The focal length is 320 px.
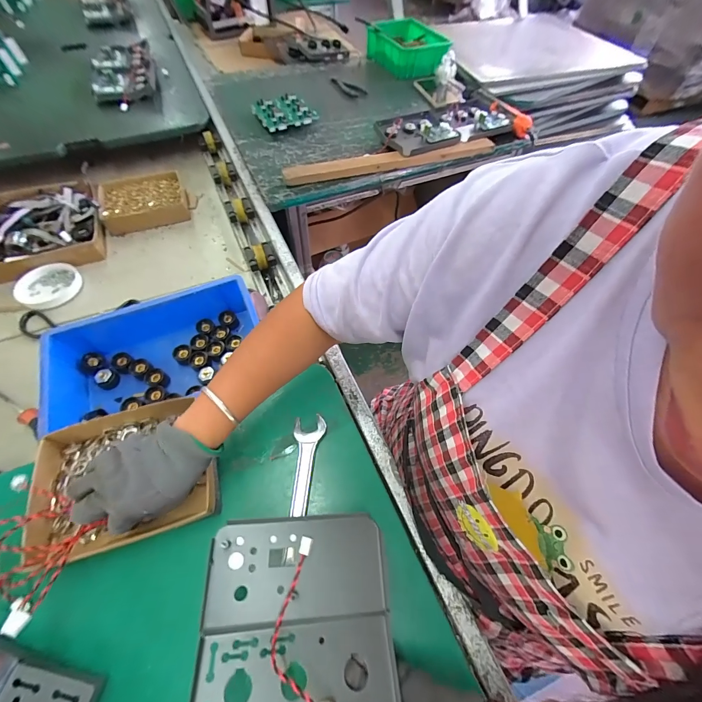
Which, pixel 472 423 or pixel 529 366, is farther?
pixel 472 423

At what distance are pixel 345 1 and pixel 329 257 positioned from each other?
1101 millimetres

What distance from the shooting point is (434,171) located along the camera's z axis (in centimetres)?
76.4

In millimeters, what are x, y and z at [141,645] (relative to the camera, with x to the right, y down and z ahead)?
(-200, 281, 307)

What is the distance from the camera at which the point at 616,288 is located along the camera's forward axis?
0.546ft

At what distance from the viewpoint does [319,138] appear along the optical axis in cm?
76.7

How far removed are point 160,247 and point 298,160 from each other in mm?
356

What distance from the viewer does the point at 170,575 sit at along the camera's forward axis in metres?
0.33

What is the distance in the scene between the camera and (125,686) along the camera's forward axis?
0.961 ft

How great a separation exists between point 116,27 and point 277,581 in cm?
162.6

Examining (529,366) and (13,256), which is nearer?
(529,366)

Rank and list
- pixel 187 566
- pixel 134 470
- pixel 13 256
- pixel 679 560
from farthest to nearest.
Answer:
pixel 13 256
pixel 187 566
pixel 134 470
pixel 679 560

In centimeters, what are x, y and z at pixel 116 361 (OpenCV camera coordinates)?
(-38.0, 1.7, 52.3)

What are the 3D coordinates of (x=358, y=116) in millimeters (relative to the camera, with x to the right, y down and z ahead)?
(18, -605, 832)

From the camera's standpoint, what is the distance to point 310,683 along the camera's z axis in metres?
0.26

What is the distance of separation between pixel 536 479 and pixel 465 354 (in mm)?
96

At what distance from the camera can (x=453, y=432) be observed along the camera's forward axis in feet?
0.80

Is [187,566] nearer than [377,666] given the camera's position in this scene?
No

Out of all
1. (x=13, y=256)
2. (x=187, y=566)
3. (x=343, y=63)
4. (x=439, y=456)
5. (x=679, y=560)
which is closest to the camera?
(x=679, y=560)

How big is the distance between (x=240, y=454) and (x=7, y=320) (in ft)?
1.79

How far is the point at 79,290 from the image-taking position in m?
0.61

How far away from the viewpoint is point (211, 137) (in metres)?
0.81
